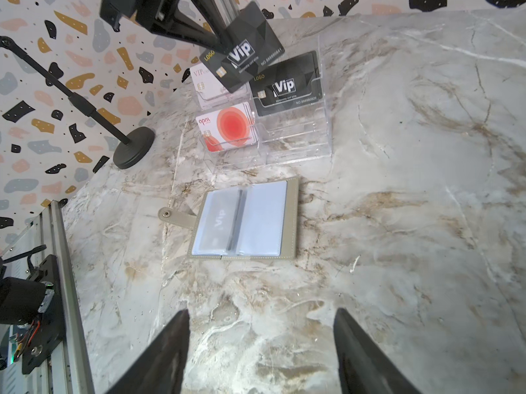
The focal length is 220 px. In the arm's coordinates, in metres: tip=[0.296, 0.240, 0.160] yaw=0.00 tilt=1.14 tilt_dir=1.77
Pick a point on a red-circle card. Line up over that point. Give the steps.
Red-circle card: at (228, 127)
Spot straight below the gripper: (322, 348)
Error right in the image ≈ -0.090 m
Error up in the image ≈ 0.260 m
Image right, in the arm's axes = (cos(yaw), sin(yaw)) = (cos(0.00), sin(0.00)) = (1.000, 0.000)
Image up, in the arm's axes = (-sin(yaw), cos(yaw)) = (0.000, 1.000)
Move = error right × image right + error up × image up = -0.090 × (1.000, 0.000) + 0.260 × (0.000, 1.000) = (-0.090, 0.260) m
Goal = tip + move = (0.296, 0.240) + (-0.090, 0.260) = (0.206, 0.500) m
Length of the move = √((-0.090)² + 0.260²) = 0.275 m
Lined up to begin with (within 0.02 m)? 0.275 ≥ 0.02, so no
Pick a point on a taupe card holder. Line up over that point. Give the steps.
Taupe card holder: at (292, 218)
Spot straight below the gripper: (322, 348)
Error right in the image ≈ -0.014 m
Error up in the image ≈ 0.121 m
Image right, in the arm's axes = (cos(yaw), sin(yaw)) = (cos(0.00), sin(0.00)) = (1.000, 0.000)
Image up, in the arm's axes = (-sin(yaw), cos(yaw)) = (0.000, 1.000)
Move = error right × image right + error up × image up = -0.014 × (1.000, 0.000) + 0.121 × (0.000, 1.000) = (-0.014, 0.121) m
Goal = tip + move = (0.296, 0.240) + (-0.014, 0.121) = (0.282, 0.361) m
Length of the move = √((-0.014)² + 0.121²) = 0.122 m
Lined up to begin with (within 0.02 m)? 0.122 ≥ 0.02, so no
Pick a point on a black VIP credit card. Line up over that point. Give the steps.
Black VIP credit card: at (247, 51)
Spot straight below the gripper: (322, 348)
Error right in the image ≈ -0.016 m
Error up in the image ≈ 0.237 m
Image right, in the arm's axes = (cos(yaw), sin(yaw)) = (cos(0.00), sin(0.00)) = (1.000, 0.000)
Image up, in the arm's axes = (-sin(yaw), cos(yaw)) = (0.000, 1.000)
Move = error right × image right + error up × image up = -0.016 × (1.000, 0.000) + 0.237 × (0.000, 1.000) = (-0.016, 0.237) m
Goal = tip + move = (0.296, 0.240) + (-0.016, 0.237) = (0.280, 0.477) m
Length of the move = √((-0.016)² + 0.237²) = 0.238 m
Lined up to begin with (within 0.02 m)? 0.238 ≥ 0.02, so no
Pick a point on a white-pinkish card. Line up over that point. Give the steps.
White-pinkish card: at (204, 85)
Spot straight below the gripper: (322, 348)
Error right in the image ≈ -0.114 m
Error up in the image ≈ 0.315 m
Image right, in the arm's axes = (cos(yaw), sin(yaw)) = (cos(0.00), sin(0.00)) = (1.000, 0.000)
Image up, in the arm's axes = (-sin(yaw), cos(yaw)) = (0.000, 1.000)
Move = error right × image right + error up × image up = -0.114 × (1.000, 0.000) + 0.315 × (0.000, 1.000) = (-0.114, 0.315) m
Goal = tip + move = (0.296, 0.240) + (-0.114, 0.315) = (0.182, 0.555) m
Length of the move = √((-0.114)² + 0.315²) = 0.335 m
Lined up to begin with (within 0.02 m)? 0.335 ≥ 0.02, so no
